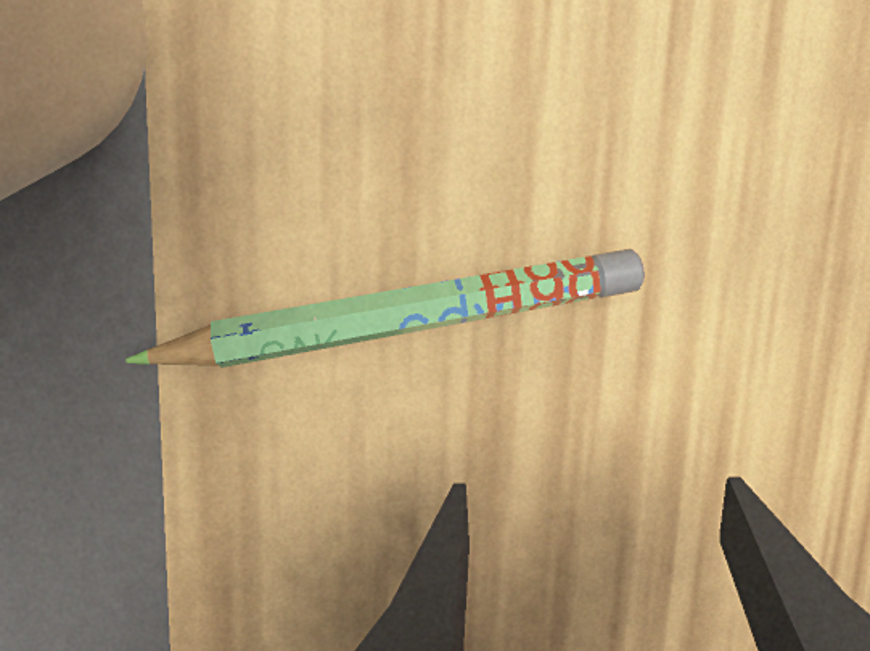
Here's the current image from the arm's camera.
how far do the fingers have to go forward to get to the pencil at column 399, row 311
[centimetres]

Roughly 2.5 centimetres.

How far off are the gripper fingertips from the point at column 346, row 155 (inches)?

The point at column 346, row 155 is 3.2 inches away.

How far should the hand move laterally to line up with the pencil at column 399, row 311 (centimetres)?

It comes to 3.6 centimetres to the left.

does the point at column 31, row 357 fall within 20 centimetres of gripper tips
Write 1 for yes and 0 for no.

1

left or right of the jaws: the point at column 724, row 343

Right, judging by the image.

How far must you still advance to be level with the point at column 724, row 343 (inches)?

About 1.9 inches.

